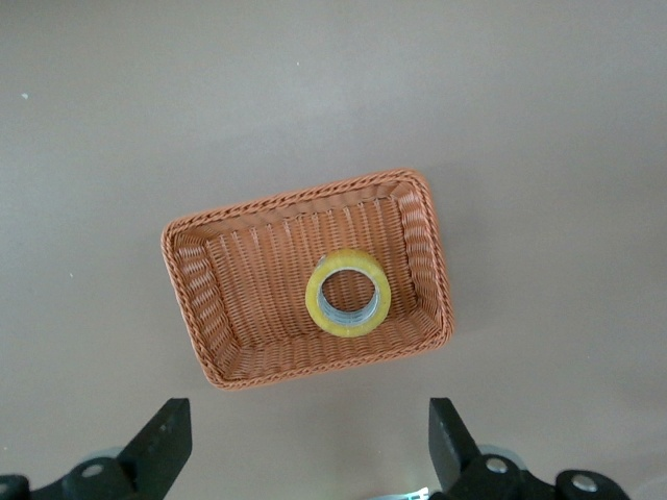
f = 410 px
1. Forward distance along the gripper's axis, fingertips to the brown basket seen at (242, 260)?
Approx. 40.4 centimeters
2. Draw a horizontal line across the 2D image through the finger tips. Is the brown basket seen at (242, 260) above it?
Yes
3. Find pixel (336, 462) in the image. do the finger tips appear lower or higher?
Higher
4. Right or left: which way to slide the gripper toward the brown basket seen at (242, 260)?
Left
